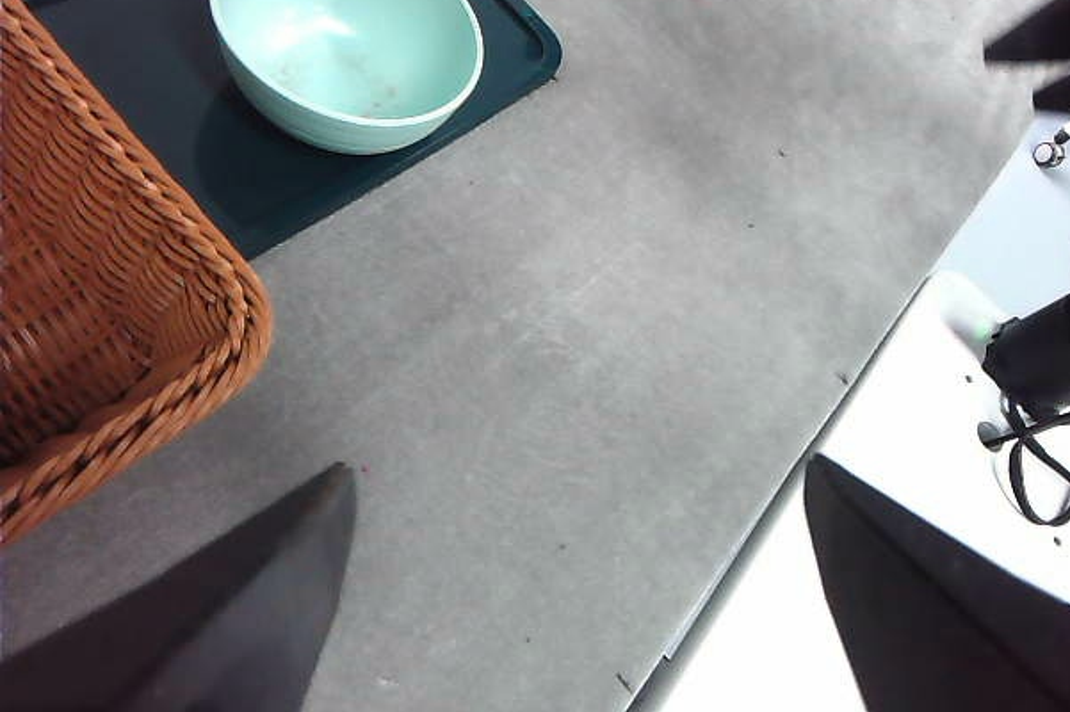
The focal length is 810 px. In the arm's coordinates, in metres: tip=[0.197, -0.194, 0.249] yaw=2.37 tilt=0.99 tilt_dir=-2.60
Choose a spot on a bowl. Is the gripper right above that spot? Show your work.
Bowl: pixel (346, 32)
Where the gripper would land: (370, 686)
Gap right in the picture ≈ -0.060 m
Gap up in the picture ≈ 0.303 m
Picture right, in the arm's axes = (cos(yaw), sin(yaw)) = (cos(2.37), sin(2.37)) = (-0.717, 0.697)
Picture up, in the arm's axes = (-sin(yaw), cos(yaw)) = (-0.697, -0.717)
Move = gap right × picture right + gap up × picture up = -0.060 × (-0.717, 0.697) + 0.303 × (-0.697, -0.717) = (-0.168, -0.259) m
Target = tip + move = (0.197, -0.194) + (-0.168, -0.259) = (0.029, -0.453) m
Length of the move = √((-0.168)² + (-0.259)²) = 0.309 m
Lined up (within 0.02 m)? 0.309 ≥ 0.02, so no
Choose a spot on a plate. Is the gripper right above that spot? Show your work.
Plate: pixel (123, 20)
Where the gripper would land: (370, 686)
Gap right in the picture ≈ -0.158 m
Gap up in the picture ≈ 0.274 m
Picture right, in the arm's axes = (cos(yaw), sin(yaw)) = (cos(2.37), sin(2.37)) = (-0.717, 0.697)
Picture up, in the arm's axes = (-sin(yaw), cos(yaw)) = (-0.697, -0.717)
Move = gap right × picture right + gap up × picture up = -0.158 × (-0.717, 0.697) + 0.274 × (-0.697, -0.717) = (-0.078, -0.307) m
Target = tip + move = (0.197, -0.194) + (-0.078, -0.307) = (0.119, -0.501) m
Length of the move = √((-0.078)² + (-0.307)²) = 0.317 m
Lined up (within 0.02 m)? 0.317 ≥ 0.02, so no
